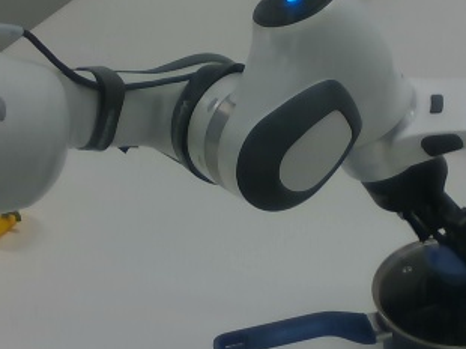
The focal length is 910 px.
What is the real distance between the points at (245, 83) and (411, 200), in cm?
20.3
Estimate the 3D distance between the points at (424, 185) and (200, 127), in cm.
21.2
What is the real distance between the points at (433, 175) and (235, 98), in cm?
20.7
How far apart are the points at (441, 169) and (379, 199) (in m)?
0.060
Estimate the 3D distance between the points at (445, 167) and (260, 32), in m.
0.230
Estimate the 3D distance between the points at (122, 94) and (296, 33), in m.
0.149
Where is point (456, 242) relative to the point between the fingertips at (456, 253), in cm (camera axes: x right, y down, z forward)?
-1.8, -1.6, -7.1
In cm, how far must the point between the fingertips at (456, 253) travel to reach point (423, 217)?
9.5
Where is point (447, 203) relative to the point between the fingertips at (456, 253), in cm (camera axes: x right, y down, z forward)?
-3.1, -5.2, -9.0
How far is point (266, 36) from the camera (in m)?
0.681
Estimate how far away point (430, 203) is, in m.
0.803
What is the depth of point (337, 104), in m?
0.683
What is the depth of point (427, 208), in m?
0.814
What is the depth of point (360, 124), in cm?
71.3
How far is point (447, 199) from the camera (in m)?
0.810
